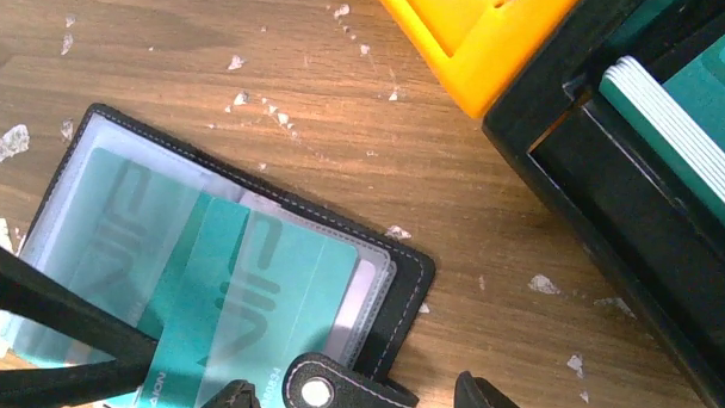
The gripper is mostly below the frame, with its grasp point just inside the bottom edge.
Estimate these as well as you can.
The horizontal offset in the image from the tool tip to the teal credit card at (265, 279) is 3.1 cm left.
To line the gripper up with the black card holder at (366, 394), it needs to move 0.3 cm right.
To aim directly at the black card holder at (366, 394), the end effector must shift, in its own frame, down.
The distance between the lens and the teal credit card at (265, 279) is 15.8 cm.
